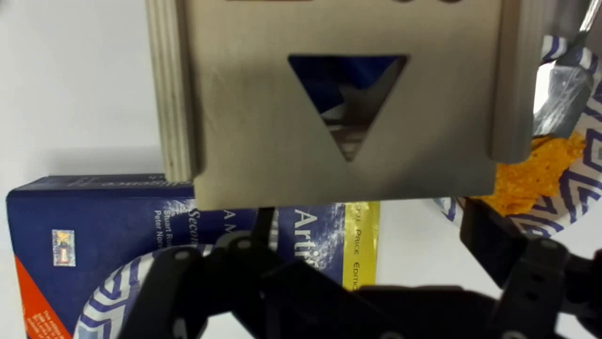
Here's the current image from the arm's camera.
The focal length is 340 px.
[INFO] measured distance the lid at <253, 117> to the surface at <193, 100> (millimetres): 23
[INFO] the surface at <475, 78> depth (millimetres): 136
[INFO] the surface at <543, 244> distance from the surface at <10, 320> (millimetres): 361
[INFO] farther of the surface at <193, 100> and the surface at <57, 175>: surface at <57, 175>
[INFO] line length the surface at <65, 182> to the surface at <124, 21> (millimetres): 119
[INFO] line length the surface at <475, 78> to the surface at <57, 175> (millimetres): 281
[INFO] lens-to-lid at <253, 117> distance (millimetres): 132
[INFO] the surface at <543, 244> depth (millimetres): 115
